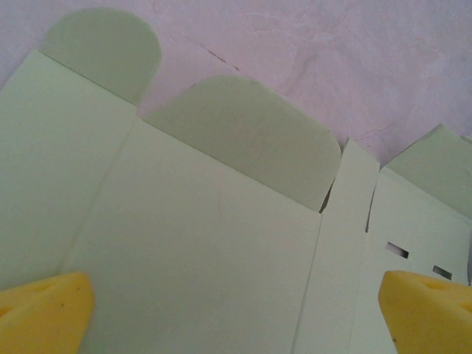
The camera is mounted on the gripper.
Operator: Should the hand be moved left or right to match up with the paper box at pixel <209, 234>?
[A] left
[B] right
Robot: A
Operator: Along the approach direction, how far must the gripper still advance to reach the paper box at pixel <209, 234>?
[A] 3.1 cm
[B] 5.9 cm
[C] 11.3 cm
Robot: A
